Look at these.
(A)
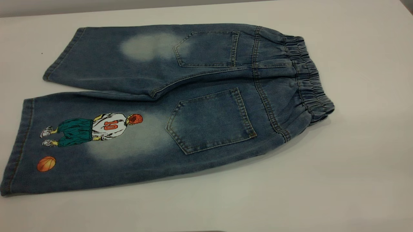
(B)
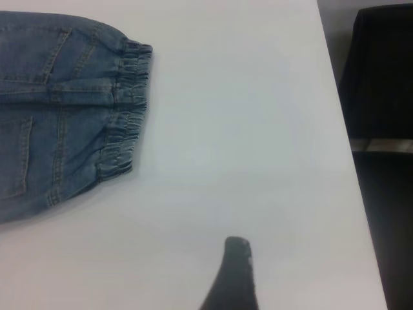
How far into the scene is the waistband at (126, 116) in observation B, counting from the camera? 19 inches
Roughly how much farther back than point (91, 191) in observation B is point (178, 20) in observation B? 7 inches
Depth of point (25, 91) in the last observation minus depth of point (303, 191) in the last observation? 3 inches
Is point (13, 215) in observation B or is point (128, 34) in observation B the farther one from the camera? point (128, 34) in observation B
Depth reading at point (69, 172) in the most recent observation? 18 inches
